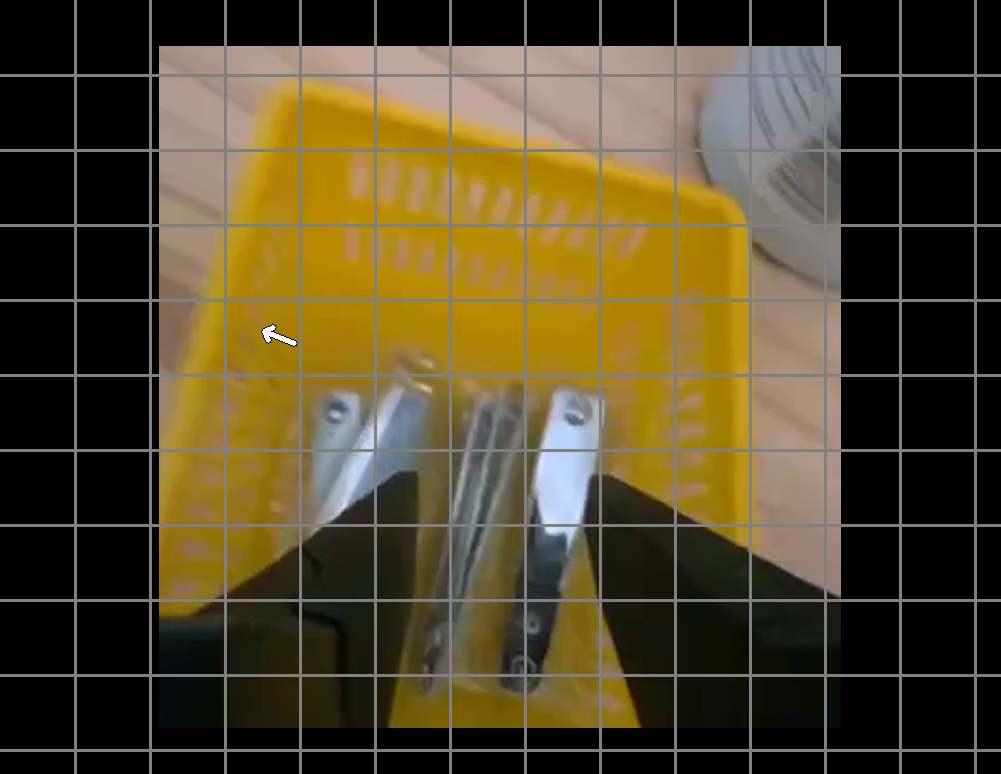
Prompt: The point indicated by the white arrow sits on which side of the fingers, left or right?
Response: left

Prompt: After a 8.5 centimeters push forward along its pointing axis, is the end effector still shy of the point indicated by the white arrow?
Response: no

